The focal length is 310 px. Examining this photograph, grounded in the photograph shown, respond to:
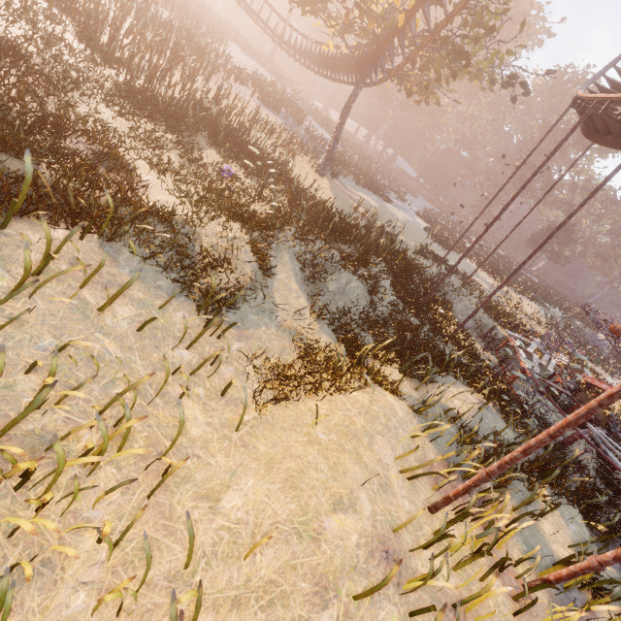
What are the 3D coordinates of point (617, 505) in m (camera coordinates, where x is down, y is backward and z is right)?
(6.21, -9.91, 9.81)

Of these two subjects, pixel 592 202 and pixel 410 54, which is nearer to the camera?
pixel 410 54

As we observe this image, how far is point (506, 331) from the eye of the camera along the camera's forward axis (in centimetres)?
1695

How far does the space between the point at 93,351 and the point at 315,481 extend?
4193mm

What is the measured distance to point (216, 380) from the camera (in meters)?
6.39

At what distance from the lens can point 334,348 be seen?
9422 millimetres

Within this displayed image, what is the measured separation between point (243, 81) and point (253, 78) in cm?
597

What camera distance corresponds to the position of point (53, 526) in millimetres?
2834

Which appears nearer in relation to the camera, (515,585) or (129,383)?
(129,383)

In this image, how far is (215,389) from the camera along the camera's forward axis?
20.5 feet

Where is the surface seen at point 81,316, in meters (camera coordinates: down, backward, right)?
(0.10, -5.11, -3.76)

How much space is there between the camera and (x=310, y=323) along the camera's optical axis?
378 inches

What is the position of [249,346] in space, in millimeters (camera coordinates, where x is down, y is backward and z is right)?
(887, -7566, -1478)

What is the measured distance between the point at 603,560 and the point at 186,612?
20.9 feet

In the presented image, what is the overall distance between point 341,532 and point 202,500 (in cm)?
209

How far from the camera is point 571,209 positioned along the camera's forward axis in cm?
5353

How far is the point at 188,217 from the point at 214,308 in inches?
111

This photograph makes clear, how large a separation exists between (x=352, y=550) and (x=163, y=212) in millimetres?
7483

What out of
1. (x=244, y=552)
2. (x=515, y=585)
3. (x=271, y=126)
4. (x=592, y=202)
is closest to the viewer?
(x=244, y=552)

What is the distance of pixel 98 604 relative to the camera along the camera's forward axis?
2.98 metres

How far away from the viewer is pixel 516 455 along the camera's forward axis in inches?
201

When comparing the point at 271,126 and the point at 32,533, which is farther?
the point at 271,126

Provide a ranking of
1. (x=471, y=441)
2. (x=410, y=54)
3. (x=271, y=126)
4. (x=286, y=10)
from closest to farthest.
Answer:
(x=471, y=441) < (x=410, y=54) < (x=271, y=126) < (x=286, y=10)
